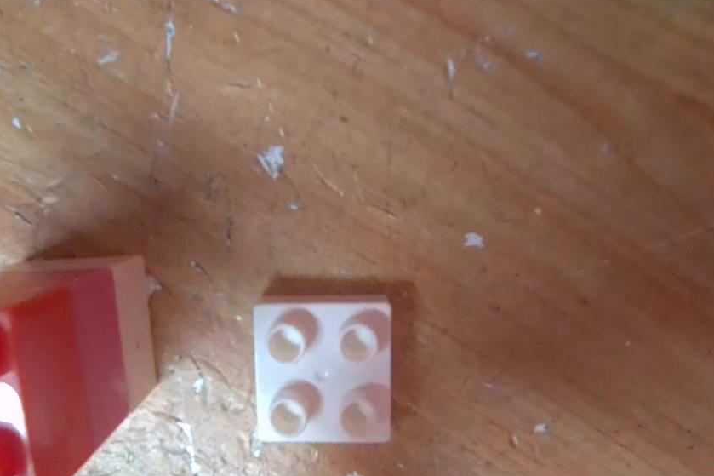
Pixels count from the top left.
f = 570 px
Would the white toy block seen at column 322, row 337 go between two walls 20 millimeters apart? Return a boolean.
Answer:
false
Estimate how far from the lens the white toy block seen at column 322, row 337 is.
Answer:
5.3 inches
